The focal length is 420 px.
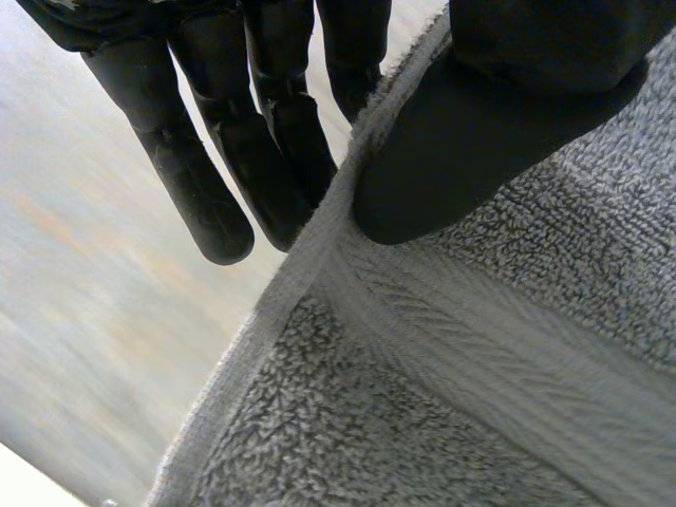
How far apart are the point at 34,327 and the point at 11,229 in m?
0.120

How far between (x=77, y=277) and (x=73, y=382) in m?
0.129

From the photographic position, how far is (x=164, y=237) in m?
0.524

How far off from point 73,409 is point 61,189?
0.268 meters

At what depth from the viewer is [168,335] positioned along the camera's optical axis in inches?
20.60

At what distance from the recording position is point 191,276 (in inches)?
20.86

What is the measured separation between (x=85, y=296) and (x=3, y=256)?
0.101 meters

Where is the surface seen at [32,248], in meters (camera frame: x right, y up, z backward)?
(-0.368, 0.010, -0.493)

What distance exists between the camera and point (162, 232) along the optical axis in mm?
523

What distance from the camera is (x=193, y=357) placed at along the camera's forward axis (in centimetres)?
52.9

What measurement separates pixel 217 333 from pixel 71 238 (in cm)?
21.1

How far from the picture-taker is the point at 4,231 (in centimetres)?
48.7

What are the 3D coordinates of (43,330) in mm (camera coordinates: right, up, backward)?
(-355, -88, -494)

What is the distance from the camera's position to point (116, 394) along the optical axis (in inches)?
20.07

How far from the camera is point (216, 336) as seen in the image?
0.535 meters

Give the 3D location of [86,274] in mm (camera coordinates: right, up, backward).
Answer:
(-310, -21, -505)

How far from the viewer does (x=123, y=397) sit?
511 mm
